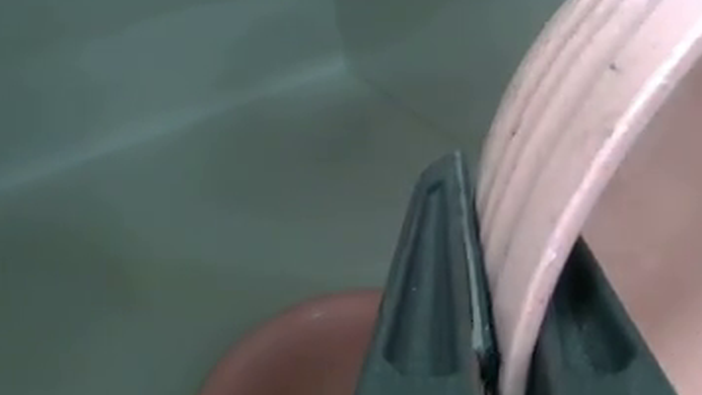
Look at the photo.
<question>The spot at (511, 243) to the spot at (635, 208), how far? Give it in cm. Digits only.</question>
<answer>7.2</answer>
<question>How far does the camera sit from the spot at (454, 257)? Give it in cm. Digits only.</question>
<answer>9.5</answer>
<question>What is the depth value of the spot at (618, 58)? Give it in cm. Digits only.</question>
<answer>7.9</answer>
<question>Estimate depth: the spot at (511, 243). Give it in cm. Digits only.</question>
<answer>8.8</answer>
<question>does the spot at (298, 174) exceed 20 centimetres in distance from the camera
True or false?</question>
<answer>true</answer>
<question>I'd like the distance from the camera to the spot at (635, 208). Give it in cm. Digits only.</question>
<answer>14.5</answer>
